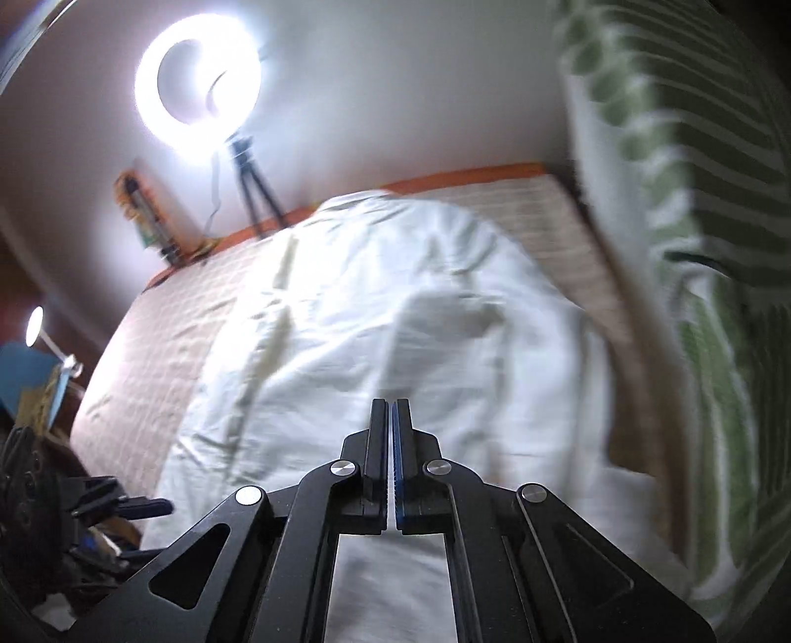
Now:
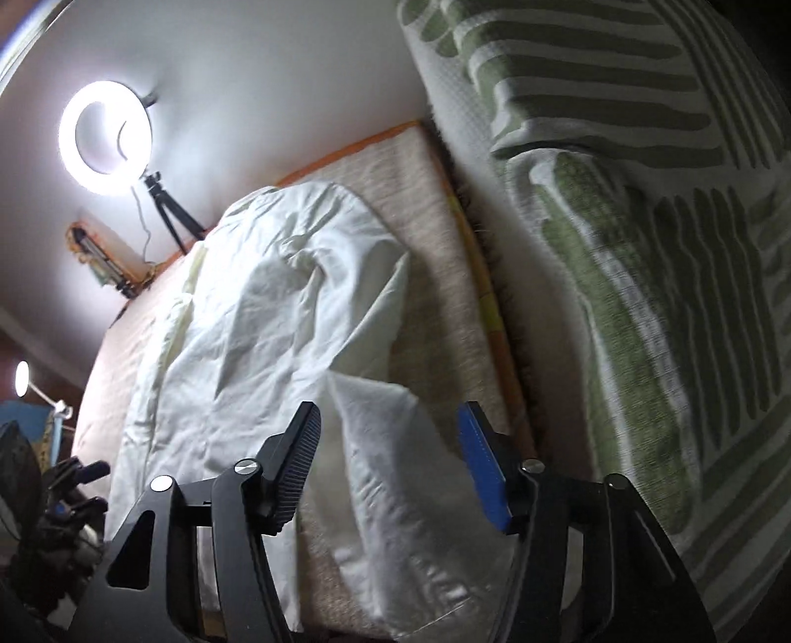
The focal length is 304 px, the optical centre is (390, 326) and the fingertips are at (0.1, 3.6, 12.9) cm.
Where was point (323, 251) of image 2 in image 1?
[505, 301]
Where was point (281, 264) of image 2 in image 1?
[451, 301]
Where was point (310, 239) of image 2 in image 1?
[473, 278]
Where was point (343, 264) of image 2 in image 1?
[541, 325]
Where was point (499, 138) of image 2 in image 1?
[668, 237]
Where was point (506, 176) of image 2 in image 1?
[670, 276]
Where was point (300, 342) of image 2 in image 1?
[486, 402]
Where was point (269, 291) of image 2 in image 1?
[436, 330]
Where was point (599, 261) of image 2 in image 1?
[733, 378]
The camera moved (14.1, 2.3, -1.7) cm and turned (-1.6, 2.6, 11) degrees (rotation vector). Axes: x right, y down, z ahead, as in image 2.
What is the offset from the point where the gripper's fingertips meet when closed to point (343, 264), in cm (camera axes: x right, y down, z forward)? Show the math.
In image 1: (541, 325)
Lens distortion: too large to triangulate
Estimated depth: about 22.8 cm
Right of the camera: about -3.6 cm
Down from the camera: about -4.8 cm
Offset = (right, down, depth) - fingertips = (-3.6, -4.8, 22.8) - (0.1, 3.6, 12.9) = (-3.7, -8.4, 9.9) cm
If I closed now, would that point be between the fingertips? no
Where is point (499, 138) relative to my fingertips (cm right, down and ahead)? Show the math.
In image 1: (668, 237)
Lens distortion: too large to triangulate
Estimated depth: about 21.6 cm
Right of the camera: about 9.6 cm
Down from the camera: about -16.5 cm
Offset = (right, down, depth) - fingertips = (9.6, -16.5, 21.6) - (0.1, 3.6, 12.9) = (9.5, -20.1, 8.7) cm
If I closed now, would that point be between the fingertips? no
